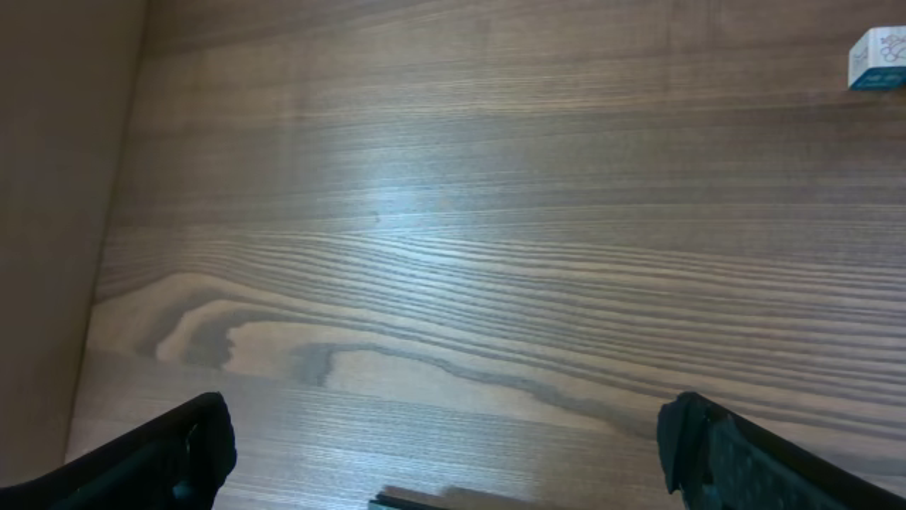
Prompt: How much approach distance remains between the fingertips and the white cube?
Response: 11.2 inches.

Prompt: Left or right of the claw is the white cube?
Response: Right.

